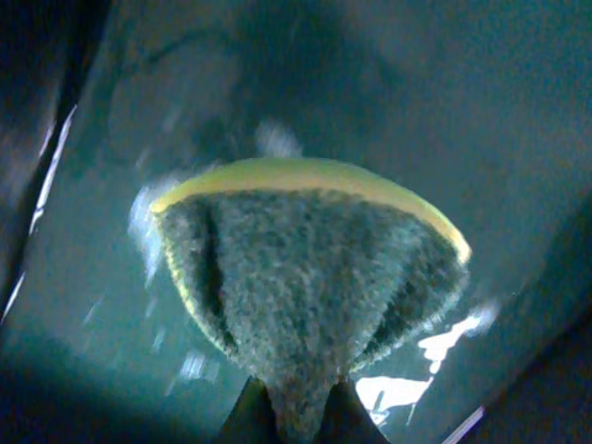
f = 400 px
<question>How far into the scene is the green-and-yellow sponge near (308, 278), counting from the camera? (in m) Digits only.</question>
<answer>0.076</answer>
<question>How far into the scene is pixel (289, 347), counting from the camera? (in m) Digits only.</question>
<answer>0.074</answer>
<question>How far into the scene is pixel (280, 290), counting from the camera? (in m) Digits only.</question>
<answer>0.077</answer>
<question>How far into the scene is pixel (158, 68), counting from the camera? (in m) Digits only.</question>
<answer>0.116</answer>
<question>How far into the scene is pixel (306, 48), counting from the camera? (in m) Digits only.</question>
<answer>0.114</answer>
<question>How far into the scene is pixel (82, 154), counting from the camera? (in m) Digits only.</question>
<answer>0.124</answer>
